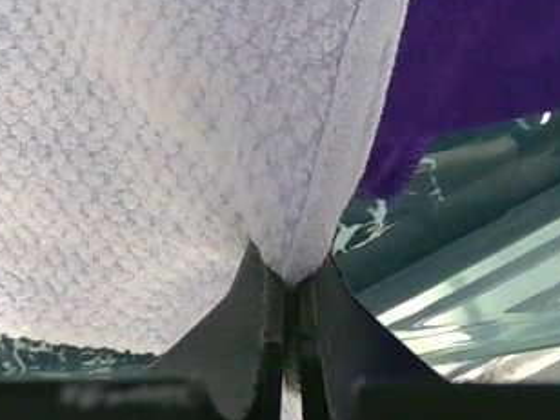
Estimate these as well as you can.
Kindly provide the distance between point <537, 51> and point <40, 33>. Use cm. 18.9
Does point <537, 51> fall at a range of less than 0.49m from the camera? Yes.
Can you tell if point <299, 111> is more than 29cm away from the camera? No.
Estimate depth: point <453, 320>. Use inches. 14.3
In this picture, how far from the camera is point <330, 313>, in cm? 10.0
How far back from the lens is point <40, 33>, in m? 0.146
